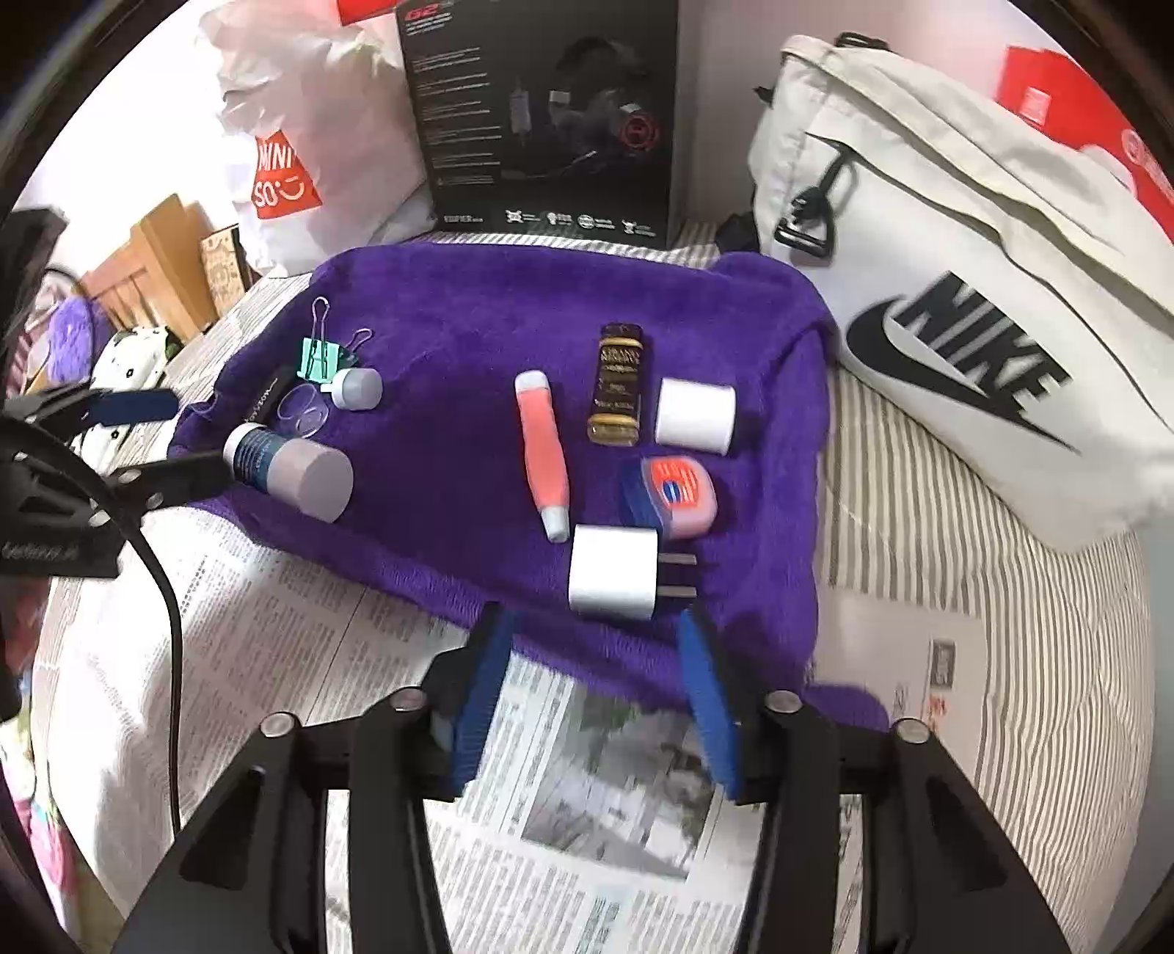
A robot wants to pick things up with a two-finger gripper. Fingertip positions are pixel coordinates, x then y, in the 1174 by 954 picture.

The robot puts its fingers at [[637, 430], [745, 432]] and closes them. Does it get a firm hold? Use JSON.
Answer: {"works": true}

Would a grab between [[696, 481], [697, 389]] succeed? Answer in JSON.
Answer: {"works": true}

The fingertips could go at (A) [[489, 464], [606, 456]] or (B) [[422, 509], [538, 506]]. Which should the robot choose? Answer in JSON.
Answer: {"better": "A", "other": "finger_hits_object"}

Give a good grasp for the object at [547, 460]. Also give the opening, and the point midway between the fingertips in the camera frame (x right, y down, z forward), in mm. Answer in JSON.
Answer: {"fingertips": [[500, 462], [586, 444]], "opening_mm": 39, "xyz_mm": [-23, -21, 200]}

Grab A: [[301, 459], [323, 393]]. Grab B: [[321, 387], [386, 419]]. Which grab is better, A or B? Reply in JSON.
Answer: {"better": "B", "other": "slips"}

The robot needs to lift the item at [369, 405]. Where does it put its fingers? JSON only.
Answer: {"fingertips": [[311, 440], [412, 358]]}

